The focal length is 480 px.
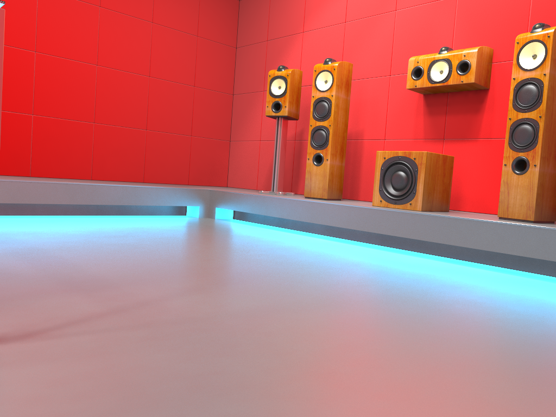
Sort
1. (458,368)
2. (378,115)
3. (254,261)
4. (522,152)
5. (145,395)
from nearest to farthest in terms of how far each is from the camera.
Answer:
(145,395)
(458,368)
(254,261)
(522,152)
(378,115)

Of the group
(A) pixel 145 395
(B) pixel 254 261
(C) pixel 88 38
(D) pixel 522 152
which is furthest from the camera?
(C) pixel 88 38

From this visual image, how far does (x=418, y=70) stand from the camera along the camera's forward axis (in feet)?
11.1

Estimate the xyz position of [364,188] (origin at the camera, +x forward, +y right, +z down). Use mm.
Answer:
(3941, 709, -167)

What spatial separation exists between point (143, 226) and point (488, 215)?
2222mm

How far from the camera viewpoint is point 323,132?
3547 millimetres

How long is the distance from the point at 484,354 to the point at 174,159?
4038 millimetres

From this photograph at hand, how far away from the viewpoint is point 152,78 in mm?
4561

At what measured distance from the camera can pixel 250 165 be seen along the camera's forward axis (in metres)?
4.99

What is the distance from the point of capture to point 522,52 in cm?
257

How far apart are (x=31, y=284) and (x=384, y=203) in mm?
2155

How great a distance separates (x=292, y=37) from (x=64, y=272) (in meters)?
3.53

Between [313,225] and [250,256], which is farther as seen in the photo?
[313,225]

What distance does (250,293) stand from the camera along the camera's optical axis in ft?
5.22

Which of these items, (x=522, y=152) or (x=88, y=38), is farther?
(x=88, y=38)

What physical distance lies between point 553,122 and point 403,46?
150 centimetres

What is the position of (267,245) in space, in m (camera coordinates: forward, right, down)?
(2.76, -0.06, 0.21)

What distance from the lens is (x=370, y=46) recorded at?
3913 millimetres

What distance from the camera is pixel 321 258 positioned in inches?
95.1

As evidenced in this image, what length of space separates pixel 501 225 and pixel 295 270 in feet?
3.57

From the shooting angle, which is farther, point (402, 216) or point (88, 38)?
point (88, 38)

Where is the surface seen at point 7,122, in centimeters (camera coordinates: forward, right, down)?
(376, -211, -67)

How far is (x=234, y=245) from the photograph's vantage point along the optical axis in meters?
2.65
